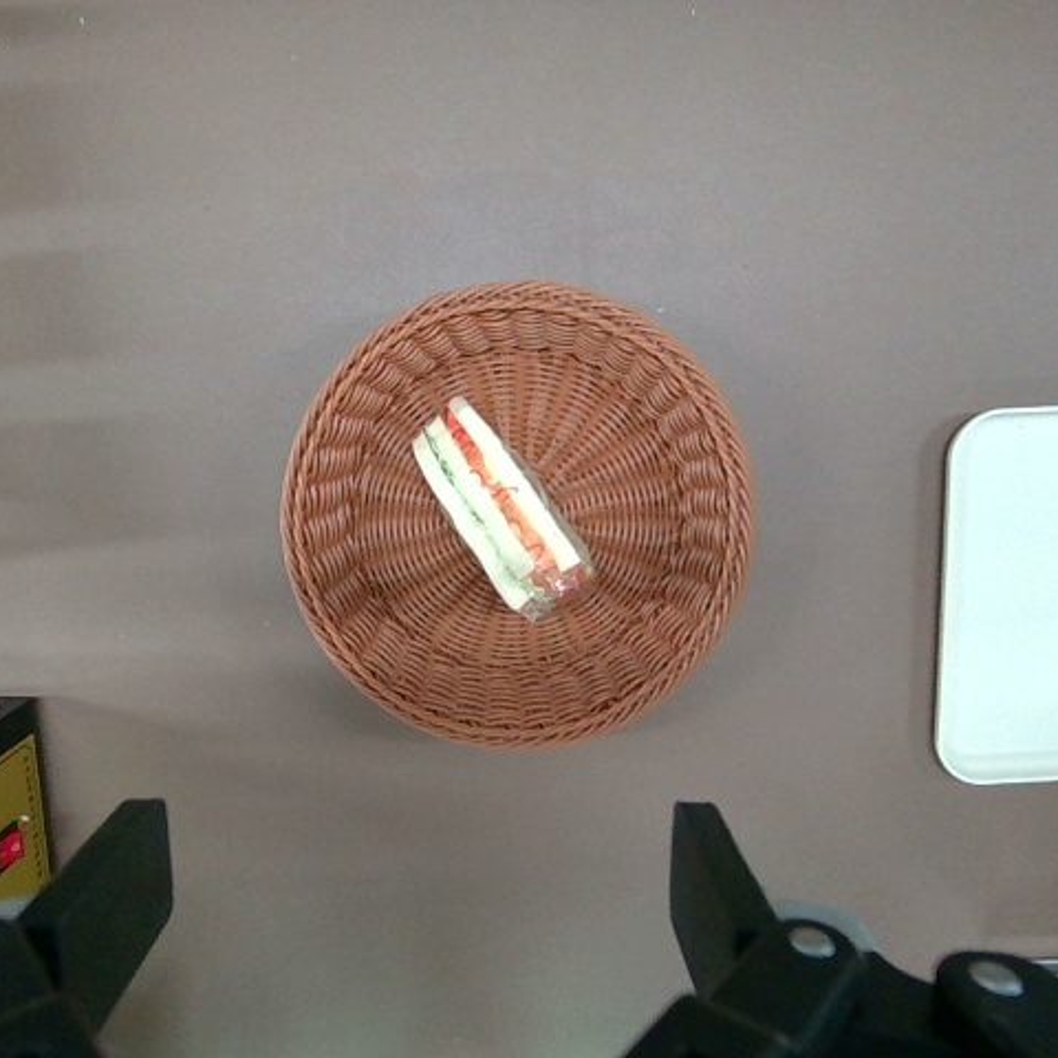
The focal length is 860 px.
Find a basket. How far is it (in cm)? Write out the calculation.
Location: (624, 430)
Edges: (283, 514), (750, 514)
Apparent size = 750 − 283 = 467 px
Real size ≈ 28.9 cm
Depth = focal length × real size ÷ apparent size = 860 × 28.9 ÷ 467 = 53.2 cm
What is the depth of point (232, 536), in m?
0.59
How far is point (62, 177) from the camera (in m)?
0.55
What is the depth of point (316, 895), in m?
0.64
